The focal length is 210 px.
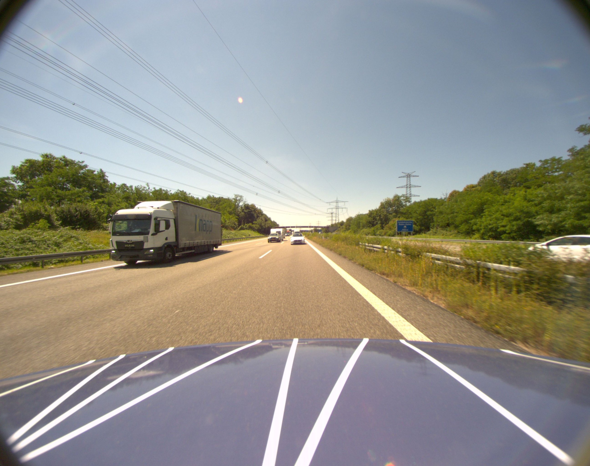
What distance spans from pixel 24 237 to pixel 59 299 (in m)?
13.4

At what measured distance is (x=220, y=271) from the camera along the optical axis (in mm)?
9385

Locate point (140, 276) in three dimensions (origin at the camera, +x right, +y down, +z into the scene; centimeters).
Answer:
(-653, 173, 870)

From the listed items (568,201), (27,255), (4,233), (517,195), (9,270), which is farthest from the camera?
(517,195)

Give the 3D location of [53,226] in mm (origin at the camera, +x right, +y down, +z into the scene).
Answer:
(-23329, -854, 19947)

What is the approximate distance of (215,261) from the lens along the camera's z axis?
1291 centimetres

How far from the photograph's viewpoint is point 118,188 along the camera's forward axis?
1975 inches

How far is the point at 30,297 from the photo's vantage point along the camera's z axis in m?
5.99

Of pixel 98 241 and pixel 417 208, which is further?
pixel 417 208

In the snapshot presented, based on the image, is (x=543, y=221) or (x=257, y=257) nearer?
(x=257, y=257)

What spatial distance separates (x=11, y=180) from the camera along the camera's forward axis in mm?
33733

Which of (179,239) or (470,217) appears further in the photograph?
(470,217)

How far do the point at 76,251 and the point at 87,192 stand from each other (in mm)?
36478

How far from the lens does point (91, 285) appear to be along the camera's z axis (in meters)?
7.38

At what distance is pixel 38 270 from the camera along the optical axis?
1082 cm

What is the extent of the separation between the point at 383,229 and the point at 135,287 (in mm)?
65033

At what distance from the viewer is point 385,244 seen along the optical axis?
10.8 m

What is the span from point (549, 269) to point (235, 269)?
949cm

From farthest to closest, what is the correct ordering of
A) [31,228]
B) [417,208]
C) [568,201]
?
[417,208] > [568,201] > [31,228]

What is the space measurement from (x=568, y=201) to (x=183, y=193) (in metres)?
73.6

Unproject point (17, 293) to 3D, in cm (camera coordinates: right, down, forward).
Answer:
(-878, 183, 652)

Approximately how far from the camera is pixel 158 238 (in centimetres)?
1111

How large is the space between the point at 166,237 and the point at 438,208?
5999cm
